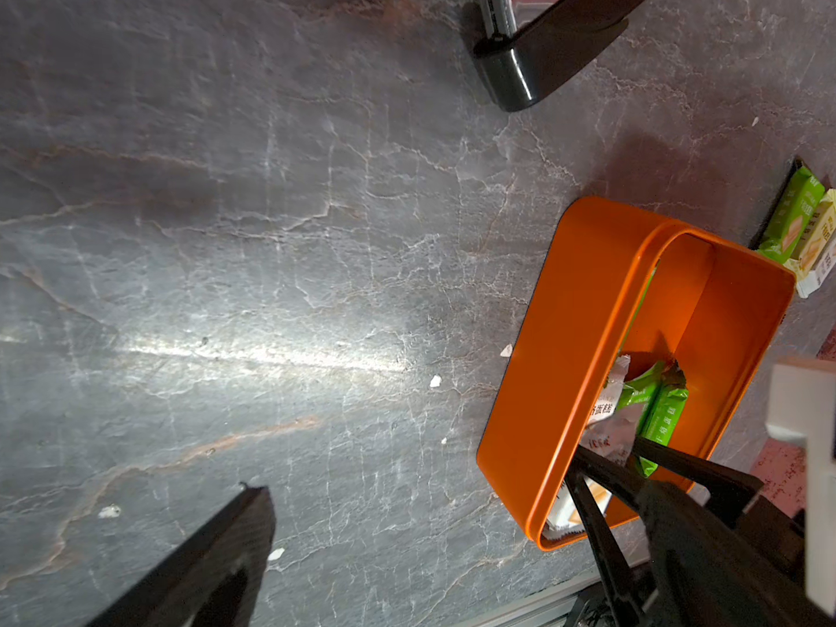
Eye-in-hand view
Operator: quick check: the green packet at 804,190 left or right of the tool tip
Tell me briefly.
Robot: Right!
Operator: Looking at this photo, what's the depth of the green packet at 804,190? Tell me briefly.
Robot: 33.0 centimeters.
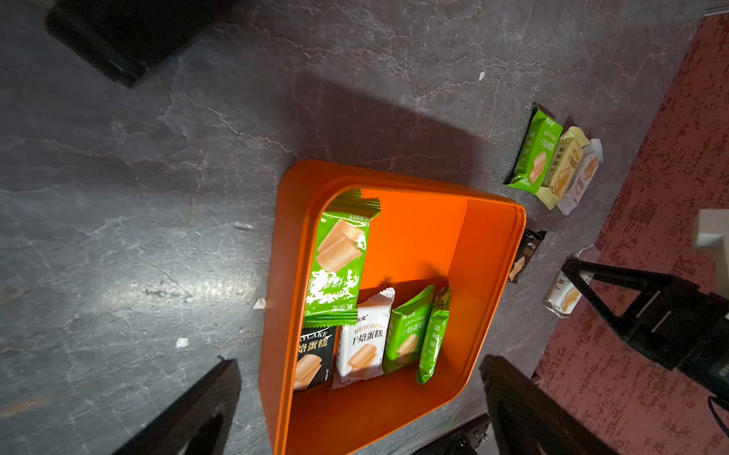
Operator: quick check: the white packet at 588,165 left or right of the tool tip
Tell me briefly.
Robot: Right!
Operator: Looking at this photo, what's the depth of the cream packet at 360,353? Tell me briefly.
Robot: 21.9 centimeters.
